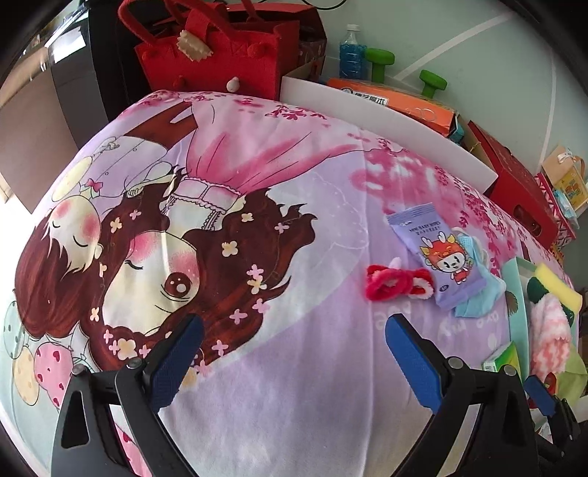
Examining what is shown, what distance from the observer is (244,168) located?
0.669 ft

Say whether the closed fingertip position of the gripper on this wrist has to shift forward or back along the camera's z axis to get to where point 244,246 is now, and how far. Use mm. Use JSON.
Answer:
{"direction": "forward", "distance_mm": 33}

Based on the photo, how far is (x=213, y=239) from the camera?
0.530 feet

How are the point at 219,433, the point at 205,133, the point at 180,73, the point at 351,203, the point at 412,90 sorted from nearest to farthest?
the point at 219,433 < the point at 351,203 < the point at 205,133 < the point at 180,73 < the point at 412,90

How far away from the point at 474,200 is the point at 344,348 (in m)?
0.303

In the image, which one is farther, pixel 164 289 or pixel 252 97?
pixel 252 97

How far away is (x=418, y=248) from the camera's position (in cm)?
17.2

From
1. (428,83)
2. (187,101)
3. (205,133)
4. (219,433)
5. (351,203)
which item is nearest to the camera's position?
(219,433)

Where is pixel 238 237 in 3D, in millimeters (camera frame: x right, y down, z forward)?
(-41, -11, 166)

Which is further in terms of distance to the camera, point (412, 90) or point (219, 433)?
point (412, 90)

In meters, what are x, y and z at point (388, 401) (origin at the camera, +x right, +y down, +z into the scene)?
(0.066, 0.103, 0.121)

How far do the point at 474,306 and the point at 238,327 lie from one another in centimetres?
20.4

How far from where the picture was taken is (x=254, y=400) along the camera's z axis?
113 mm

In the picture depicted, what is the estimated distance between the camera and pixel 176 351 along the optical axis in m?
0.078

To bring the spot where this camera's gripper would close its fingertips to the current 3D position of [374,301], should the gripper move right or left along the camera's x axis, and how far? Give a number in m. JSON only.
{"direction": "right", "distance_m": 0.060}

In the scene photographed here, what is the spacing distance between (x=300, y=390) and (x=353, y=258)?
10.4cm

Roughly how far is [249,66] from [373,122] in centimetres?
21.3

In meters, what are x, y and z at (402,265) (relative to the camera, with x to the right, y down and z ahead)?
(0.093, 0.011, 0.177)

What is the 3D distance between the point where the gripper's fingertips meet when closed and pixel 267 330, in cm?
2.2

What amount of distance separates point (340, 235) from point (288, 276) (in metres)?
0.057

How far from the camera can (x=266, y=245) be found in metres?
0.167

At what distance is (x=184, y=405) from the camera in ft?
0.341

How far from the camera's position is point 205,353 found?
124mm

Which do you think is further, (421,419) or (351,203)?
(351,203)

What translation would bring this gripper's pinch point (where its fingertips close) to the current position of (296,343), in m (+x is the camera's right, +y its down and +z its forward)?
(0.002, 0.023, 0.004)

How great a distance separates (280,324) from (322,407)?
0.061 m

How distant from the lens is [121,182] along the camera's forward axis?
164mm
